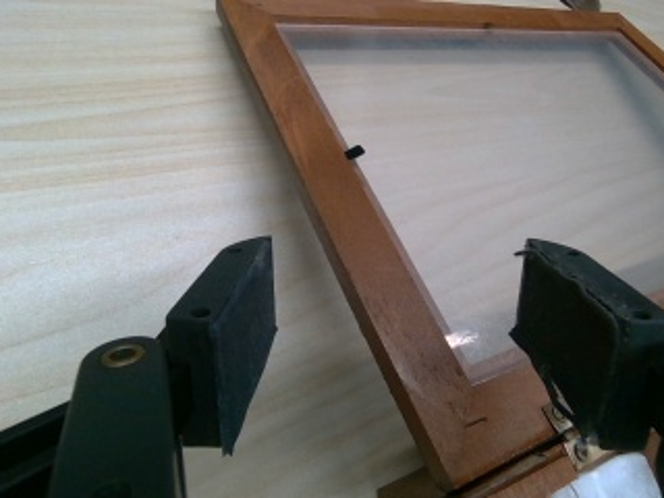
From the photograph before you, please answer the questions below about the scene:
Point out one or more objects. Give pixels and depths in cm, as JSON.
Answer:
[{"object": "table", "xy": [77, 135], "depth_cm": 15.7}]

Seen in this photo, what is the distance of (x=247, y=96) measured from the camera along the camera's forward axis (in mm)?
185

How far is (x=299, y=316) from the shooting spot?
0.151 m

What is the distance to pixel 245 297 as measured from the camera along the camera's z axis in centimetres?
8.3

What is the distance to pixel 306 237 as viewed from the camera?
0.164m

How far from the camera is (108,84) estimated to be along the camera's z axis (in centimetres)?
16.9

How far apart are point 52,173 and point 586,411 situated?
0.161 metres

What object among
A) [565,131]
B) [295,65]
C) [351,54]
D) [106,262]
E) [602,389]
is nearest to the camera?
[602,389]

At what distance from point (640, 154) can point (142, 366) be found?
0.936 feet

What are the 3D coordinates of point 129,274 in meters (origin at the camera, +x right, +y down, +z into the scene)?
(-0.062, 0.008, 0.142)

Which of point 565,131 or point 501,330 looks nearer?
point 501,330

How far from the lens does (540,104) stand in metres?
0.241

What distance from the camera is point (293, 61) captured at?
0.170 m

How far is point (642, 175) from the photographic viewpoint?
0.241 m

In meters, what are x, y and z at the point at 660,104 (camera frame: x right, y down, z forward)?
(0.218, -0.096, 0.282)

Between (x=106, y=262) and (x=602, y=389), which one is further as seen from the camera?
(x=106, y=262)

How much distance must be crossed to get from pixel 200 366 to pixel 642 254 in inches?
8.86

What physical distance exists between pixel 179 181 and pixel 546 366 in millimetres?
128
